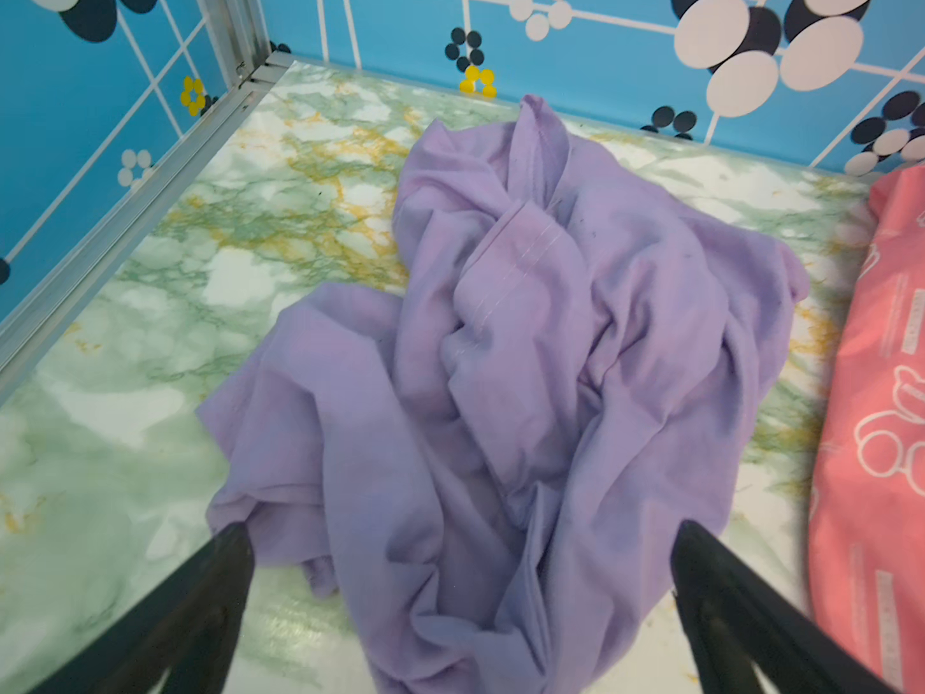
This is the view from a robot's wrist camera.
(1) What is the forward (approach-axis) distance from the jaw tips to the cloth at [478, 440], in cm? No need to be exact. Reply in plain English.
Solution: Depth-wise, along the approach, the cloth at [478, 440] lies in front of the fingers by 8 cm.
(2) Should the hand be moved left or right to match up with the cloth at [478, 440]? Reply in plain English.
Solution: Horizontally, the cloth at [478, 440] is offset from the gripper to the right.
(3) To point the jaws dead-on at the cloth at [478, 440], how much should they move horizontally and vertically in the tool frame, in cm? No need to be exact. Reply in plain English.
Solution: The alignment correction needed for the cloth at [478, 440] in the tool frame is 1 cm to the right and 5 cm down.
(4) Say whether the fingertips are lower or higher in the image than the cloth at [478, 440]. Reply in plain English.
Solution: In the image, the fingertips appear lower than the cloth at [478, 440].
